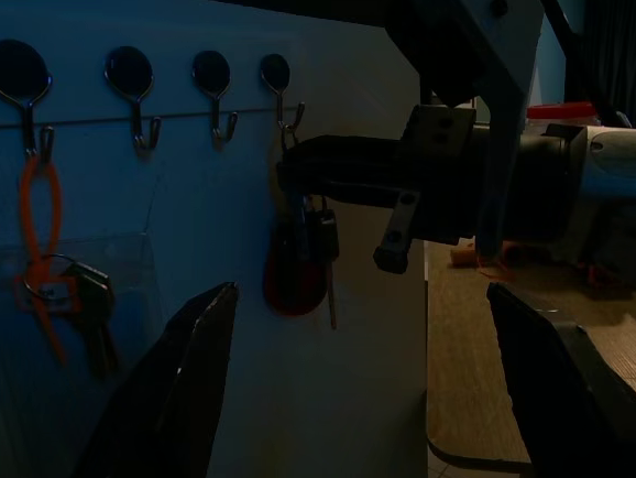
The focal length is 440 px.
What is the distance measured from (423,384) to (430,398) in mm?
36

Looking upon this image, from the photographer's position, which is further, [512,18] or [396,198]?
[396,198]

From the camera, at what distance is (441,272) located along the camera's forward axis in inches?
29.13

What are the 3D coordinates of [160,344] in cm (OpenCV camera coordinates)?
(-2.9, 1.9, 8.1)

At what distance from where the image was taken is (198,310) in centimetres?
9.1

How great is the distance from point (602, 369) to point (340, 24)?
1.003ft

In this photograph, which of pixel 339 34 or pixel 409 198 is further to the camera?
pixel 339 34

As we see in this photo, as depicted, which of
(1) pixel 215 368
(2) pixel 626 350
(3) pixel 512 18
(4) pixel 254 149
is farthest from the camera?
(2) pixel 626 350

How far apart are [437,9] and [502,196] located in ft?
0.24

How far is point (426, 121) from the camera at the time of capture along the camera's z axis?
20.6cm

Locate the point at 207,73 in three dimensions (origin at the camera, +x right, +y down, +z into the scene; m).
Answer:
(-0.060, -0.090, 0.243)

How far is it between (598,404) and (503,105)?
0.11m

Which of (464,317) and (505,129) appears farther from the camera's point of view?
(464,317)

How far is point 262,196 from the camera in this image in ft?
0.93

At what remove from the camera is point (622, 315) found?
1.767 feet

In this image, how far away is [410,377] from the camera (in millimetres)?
442

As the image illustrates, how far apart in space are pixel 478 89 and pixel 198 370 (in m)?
0.12

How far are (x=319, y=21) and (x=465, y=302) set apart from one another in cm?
45.6

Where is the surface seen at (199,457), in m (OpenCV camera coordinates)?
(-0.022, 0.040, 0.080)

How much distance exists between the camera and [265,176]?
0.28 meters

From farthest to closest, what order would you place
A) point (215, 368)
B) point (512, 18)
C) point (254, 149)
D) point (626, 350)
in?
point (626, 350), point (254, 149), point (512, 18), point (215, 368)

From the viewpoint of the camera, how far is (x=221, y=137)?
0.26 m

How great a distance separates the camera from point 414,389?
448 millimetres
